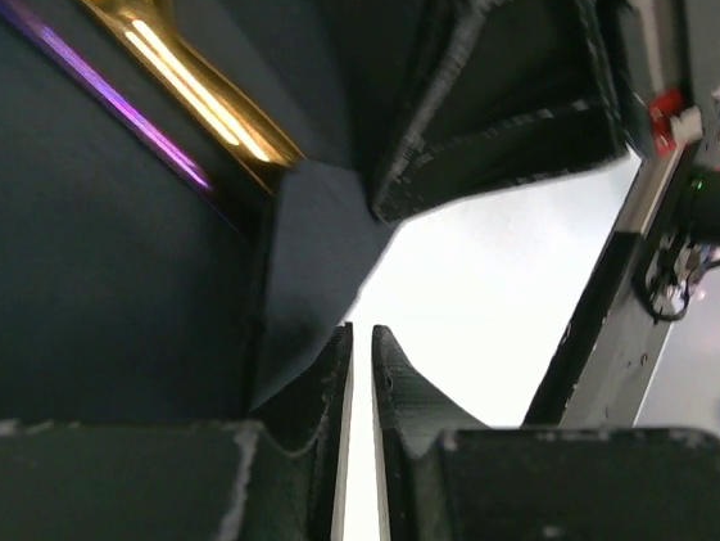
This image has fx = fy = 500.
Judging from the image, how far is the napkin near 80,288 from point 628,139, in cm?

roughly 15.3 centimetres

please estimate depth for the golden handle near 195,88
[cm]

Looks like 13.4 centimetres.

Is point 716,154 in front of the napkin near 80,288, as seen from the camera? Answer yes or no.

no

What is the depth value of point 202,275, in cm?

Point 202,275 sits about 14.4 centimetres away.

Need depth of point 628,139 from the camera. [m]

It's about 0.143 metres away.

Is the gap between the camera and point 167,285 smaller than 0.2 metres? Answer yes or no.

yes

